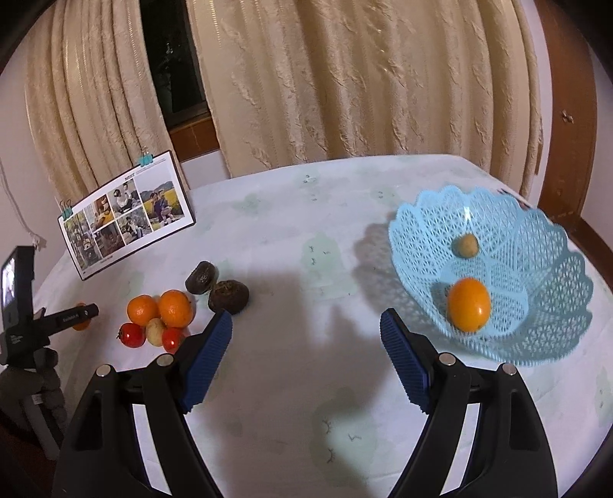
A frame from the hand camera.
With the orange fruit at (469, 305) set to zero depth, the surface at (443, 138) sits at 482 mm.
The surface at (382, 148) is farther from the camera than the small yellowish fruit at (464, 245) by 434 mm.
Depth-wise, of the surface at (309, 98) and the surface at (105, 251), the nearer is the surface at (105, 251).
The surface at (188, 248) is at a depth of 326 mm.
In terms of distance to the camera, between the surface at (202, 429) and the surface at (412, 301) the larger belongs to the surface at (412, 301).
